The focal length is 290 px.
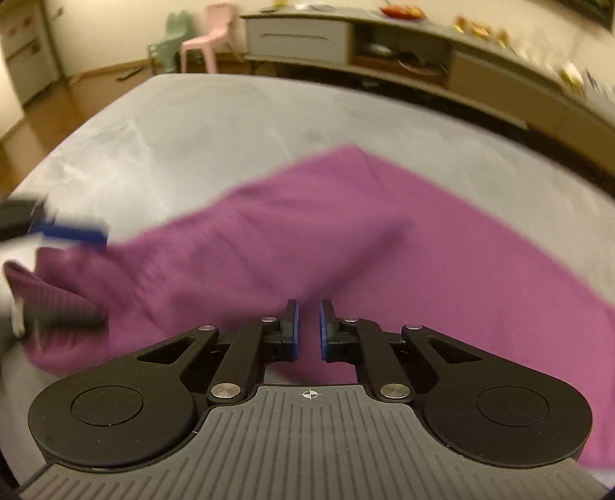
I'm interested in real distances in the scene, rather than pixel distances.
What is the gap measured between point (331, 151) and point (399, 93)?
138.0 cm

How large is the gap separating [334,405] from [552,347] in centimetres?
22.8

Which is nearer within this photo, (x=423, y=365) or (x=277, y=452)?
(x=277, y=452)

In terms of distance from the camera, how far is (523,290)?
0.651 feet

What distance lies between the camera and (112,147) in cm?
35.1

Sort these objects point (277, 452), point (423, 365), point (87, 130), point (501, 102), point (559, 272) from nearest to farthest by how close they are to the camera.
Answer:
point (277, 452), point (423, 365), point (559, 272), point (87, 130), point (501, 102)

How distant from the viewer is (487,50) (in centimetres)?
89.3

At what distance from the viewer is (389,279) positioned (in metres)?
0.214

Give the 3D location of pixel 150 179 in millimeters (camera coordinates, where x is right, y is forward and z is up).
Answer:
(-194, 289, 77)

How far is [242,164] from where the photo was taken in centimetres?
29.7

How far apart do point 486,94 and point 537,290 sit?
1.287 metres

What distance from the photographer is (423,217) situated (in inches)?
9.80

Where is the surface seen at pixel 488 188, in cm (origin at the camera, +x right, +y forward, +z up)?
(19.8, 28.3, 6.5)

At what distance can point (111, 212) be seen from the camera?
25.8 centimetres

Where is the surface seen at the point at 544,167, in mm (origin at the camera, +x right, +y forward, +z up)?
(335, 312, 115)

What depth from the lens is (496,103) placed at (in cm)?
104.7

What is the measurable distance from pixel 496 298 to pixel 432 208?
0.104 metres

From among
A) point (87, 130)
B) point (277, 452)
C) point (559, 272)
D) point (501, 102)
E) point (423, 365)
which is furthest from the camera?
point (501, 102)

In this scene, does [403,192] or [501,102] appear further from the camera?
[501,102]

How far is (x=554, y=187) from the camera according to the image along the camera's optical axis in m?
0.288

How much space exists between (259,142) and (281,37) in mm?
1490

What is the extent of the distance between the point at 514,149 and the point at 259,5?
79.01 inches

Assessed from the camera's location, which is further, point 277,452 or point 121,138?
point 121,138
